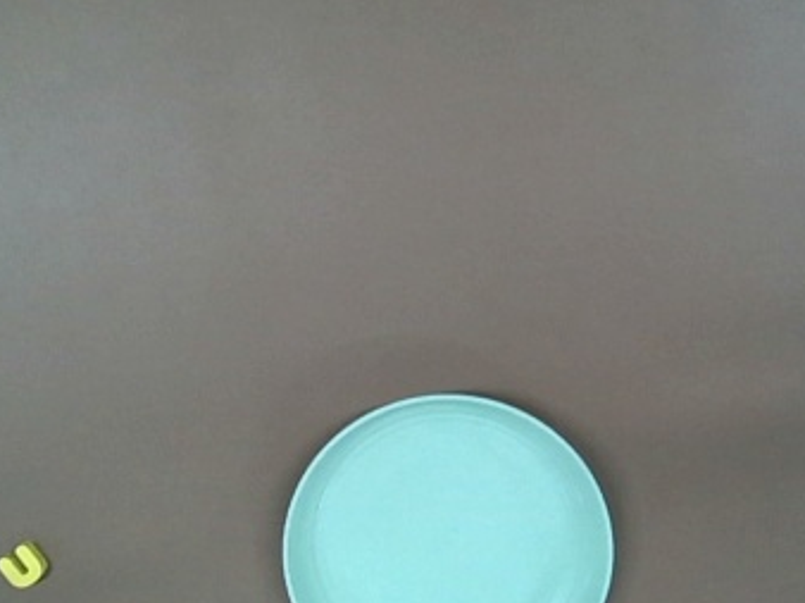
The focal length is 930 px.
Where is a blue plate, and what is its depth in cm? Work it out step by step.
Position in the image: (448, 546)
Edges: (284, 551), (613, 551)
Span in pixels = 613 - 284 = 329 px
Physical span ≈ 19.7 cm
Depth = focal length · physical span / span in pixels = 930 · 19.7 / 329 = 55.7 cm
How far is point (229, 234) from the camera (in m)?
0.552
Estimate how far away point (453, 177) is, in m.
0.546
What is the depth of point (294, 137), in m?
0.544
